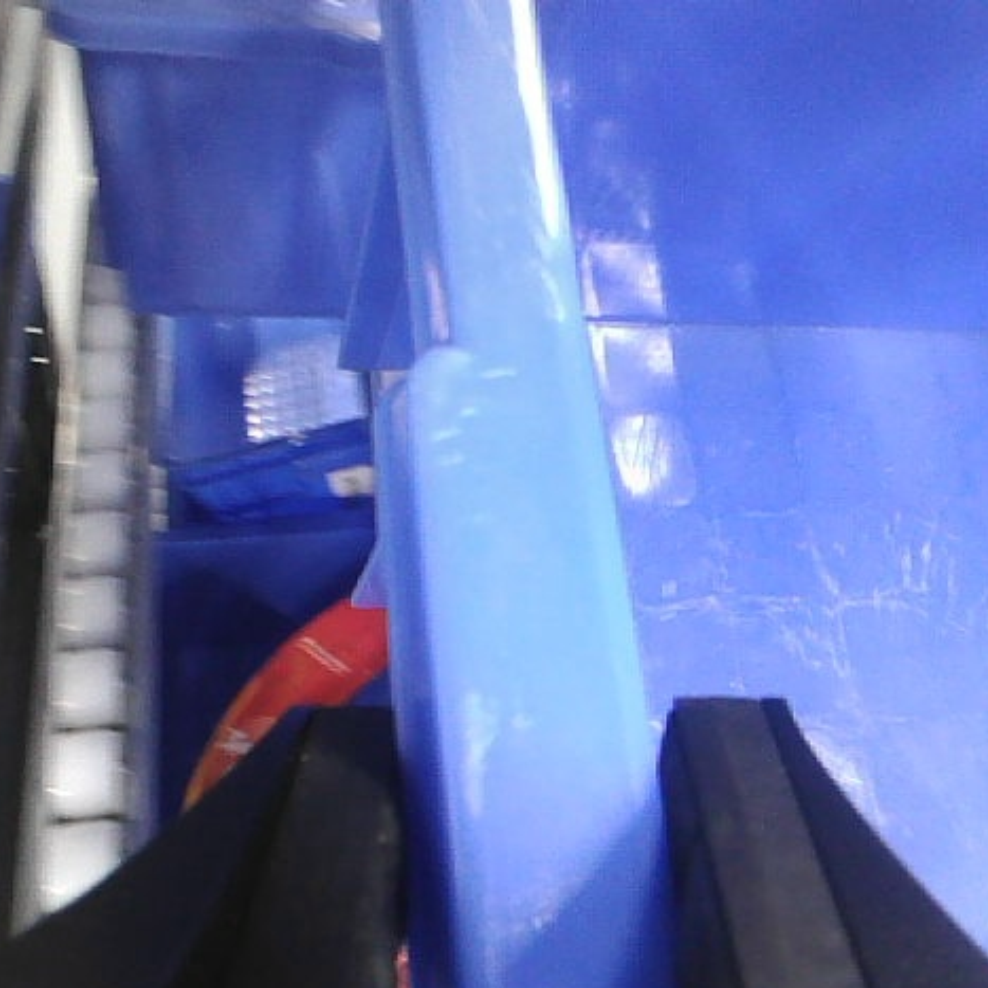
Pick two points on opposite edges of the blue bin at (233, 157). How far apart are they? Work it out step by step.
True span ≈ 11.9 cm
Edges: (96, 157), (379, 157)
Apparent span = 379 - 96 = 283 px
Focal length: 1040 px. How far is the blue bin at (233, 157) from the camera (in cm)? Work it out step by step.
Depth = focal length × true span / apparent span = 1040 × 11.9 / 283 = 43.7 cm
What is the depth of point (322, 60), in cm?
37.2
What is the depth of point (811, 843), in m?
0.083
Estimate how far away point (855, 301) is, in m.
0.333
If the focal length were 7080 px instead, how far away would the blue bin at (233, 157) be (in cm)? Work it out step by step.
Depth = focal length × true span / apparent span = 7080 × 11.9 / 283 = 297.7 cm
